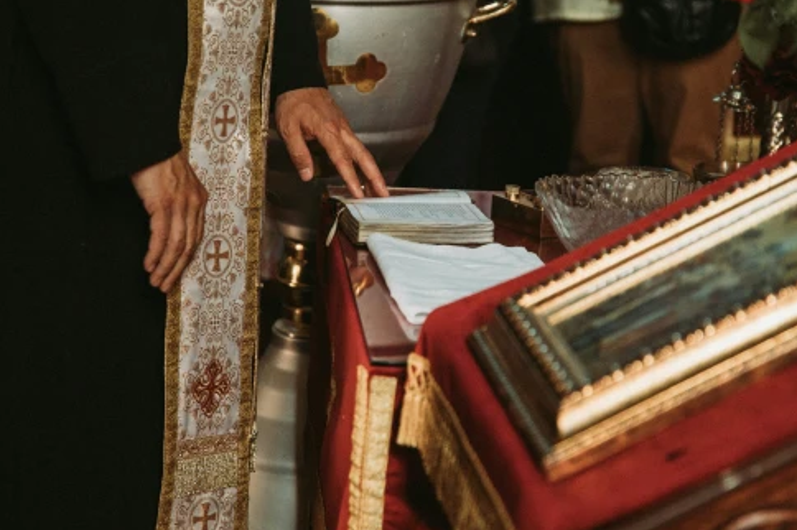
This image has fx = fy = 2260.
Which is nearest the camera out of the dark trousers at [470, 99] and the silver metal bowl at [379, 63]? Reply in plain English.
Out of the dark trousers at [470, 99] and the silver metal bowl at [379, 63], closest to the camera is the silver metal bowl.
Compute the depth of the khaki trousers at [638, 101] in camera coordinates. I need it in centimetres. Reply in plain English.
The camera is separated from the khaki trousers at [638, 101] by 458.5 cm.
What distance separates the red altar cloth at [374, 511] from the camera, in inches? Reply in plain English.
The red altar cloth at [374, 511] sits 105.2 in from the camera.
